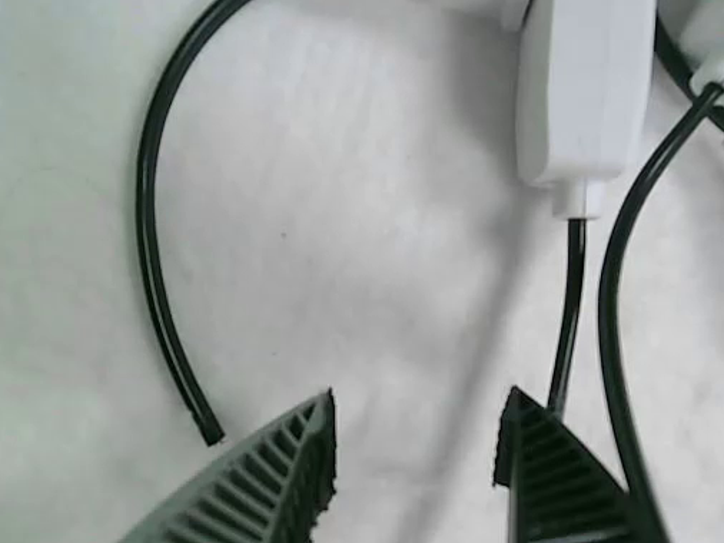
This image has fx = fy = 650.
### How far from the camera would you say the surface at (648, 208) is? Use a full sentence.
The distance between the lens and the surface at (648, 208) is 15.0cm.

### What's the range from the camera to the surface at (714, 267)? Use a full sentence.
In camera coordinates, the surface at (714, 267) has a depth of 14.9cm.

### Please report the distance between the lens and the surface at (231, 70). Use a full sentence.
From the lens, the surface at (231, 70) is about 15.1cm away.

